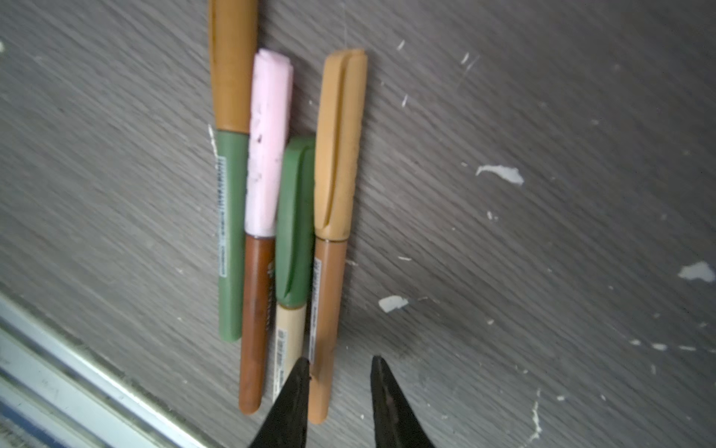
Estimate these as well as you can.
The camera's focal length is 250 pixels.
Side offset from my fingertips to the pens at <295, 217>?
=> 1.5 cm left
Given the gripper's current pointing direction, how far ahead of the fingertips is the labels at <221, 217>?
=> 2.5 cm
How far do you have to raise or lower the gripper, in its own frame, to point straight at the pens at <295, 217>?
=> 5.1 cm up
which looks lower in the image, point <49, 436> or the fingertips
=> point <49, 436>
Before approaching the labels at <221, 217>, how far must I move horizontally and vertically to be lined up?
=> 4.4 cm left, then 4.8 cm up
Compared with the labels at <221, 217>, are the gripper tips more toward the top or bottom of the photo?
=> bottom
